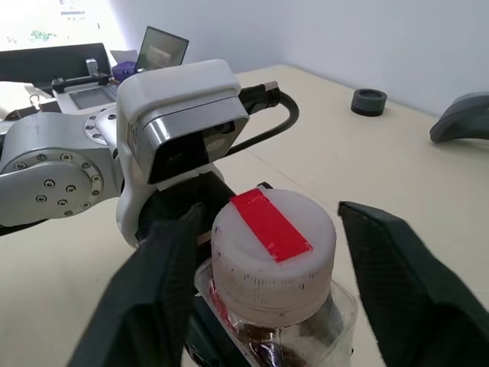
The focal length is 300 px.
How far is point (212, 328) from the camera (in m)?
0.104
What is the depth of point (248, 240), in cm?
8.9
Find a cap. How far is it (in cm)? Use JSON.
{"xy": [273, 253], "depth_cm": 8.5}
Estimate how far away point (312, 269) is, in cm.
8.3
